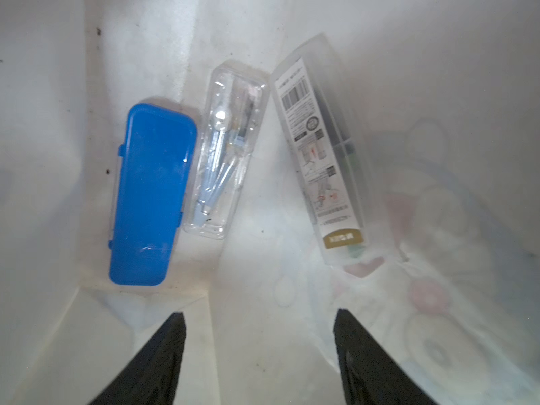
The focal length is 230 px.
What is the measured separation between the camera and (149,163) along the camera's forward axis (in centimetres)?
17.8

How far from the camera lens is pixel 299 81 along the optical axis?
0.488ft

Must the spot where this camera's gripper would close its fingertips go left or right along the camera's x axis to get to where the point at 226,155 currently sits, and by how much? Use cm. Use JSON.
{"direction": "left", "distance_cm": 3.2}

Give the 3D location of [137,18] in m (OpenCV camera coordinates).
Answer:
(-0.090, -0.116, 0.145)

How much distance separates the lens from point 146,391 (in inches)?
2.68

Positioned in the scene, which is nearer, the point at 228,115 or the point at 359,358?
the point at 359,358

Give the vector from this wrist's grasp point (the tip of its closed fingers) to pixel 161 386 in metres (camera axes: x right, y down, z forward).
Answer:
(-0.032, 0.012, -0.017)

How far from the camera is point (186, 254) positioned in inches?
9.53

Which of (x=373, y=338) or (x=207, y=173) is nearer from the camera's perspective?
(x=373, y=338)

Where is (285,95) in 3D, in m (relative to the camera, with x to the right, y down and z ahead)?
(0.010, -0.068, 0.156)

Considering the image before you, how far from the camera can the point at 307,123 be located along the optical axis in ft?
0.491

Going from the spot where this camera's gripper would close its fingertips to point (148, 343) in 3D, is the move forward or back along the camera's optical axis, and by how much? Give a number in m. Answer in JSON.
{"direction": "back", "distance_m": 0.021}

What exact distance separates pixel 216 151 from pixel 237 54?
0.236ft

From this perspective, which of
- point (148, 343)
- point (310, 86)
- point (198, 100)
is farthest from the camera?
point (198, 100)

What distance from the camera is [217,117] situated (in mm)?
184

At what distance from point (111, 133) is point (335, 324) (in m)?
0.199

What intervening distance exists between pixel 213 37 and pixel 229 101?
4.1 cm

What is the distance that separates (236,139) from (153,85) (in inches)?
2.89

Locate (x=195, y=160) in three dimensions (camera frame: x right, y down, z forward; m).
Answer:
(-0.067, -0.035, 0.198)

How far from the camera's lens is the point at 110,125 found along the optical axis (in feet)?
0.556

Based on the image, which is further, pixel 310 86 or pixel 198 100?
pixel 198 100

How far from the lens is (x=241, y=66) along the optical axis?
0.566 ft

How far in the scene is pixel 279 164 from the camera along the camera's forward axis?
178 millimetres

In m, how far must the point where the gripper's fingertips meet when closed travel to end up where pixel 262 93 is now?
0.155

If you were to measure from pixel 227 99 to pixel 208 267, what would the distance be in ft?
0.548

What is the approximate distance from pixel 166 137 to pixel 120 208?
0.073 m

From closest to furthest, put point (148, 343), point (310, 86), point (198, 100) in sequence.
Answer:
point (148, 343), point (310, 86), point (198, 100)
